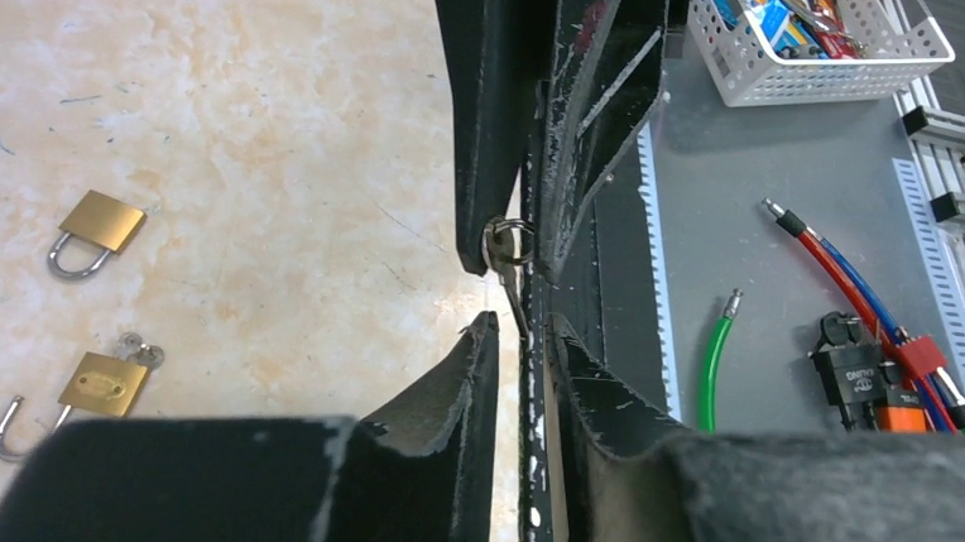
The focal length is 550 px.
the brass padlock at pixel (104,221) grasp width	3 cm
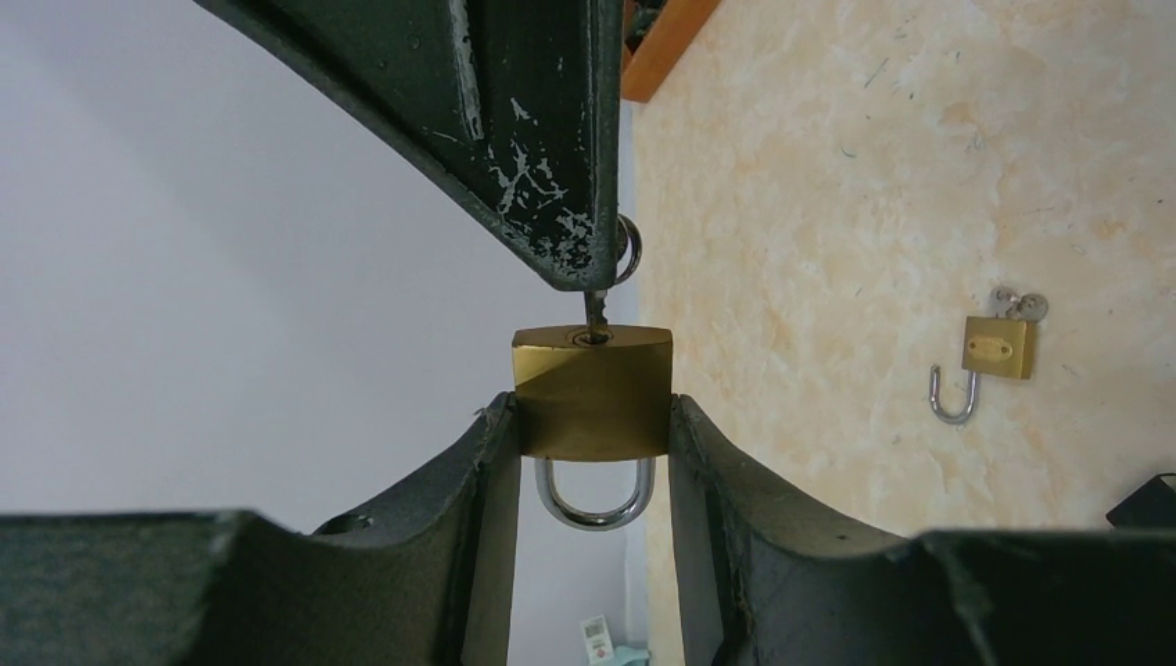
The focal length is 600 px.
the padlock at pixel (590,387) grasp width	4 cm
